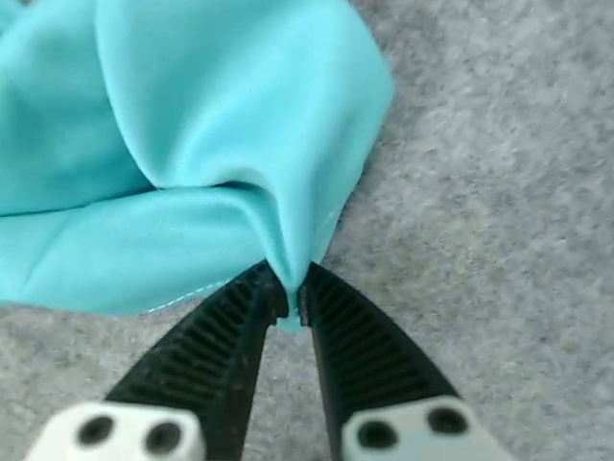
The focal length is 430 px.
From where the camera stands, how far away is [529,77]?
0.12 meters

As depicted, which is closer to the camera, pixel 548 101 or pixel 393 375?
pixel 393 375

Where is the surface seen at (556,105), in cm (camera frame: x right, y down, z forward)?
(7.5, -3.5, 12.8)

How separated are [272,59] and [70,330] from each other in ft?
0.38

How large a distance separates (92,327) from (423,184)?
0.406 feet

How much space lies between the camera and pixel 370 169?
134mm

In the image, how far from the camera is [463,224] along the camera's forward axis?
142mm

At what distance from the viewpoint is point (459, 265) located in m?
0.15

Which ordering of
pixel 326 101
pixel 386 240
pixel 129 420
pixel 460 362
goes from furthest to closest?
pixel 460 362, pixel 386 240, pixel 326 101, pixel 129 420

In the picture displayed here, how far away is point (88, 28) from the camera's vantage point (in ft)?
0.38

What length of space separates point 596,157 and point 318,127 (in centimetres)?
8.8

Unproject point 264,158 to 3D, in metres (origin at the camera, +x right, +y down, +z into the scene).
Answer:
(-0.011, -0.019, 0.125)

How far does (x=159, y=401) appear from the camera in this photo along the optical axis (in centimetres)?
8.3

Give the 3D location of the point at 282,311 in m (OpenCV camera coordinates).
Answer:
(-0.006, 0.026, 0.131)

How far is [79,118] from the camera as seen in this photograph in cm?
12.6

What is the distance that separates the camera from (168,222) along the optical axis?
0.441 feet

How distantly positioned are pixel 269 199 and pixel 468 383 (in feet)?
0.36

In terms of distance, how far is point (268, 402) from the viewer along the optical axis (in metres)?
0.17

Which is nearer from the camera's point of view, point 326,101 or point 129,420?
point 129,420

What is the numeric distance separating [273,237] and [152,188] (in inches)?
1.69

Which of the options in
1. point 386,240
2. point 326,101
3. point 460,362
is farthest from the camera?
point 460,362

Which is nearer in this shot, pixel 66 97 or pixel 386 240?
pixel 66 97
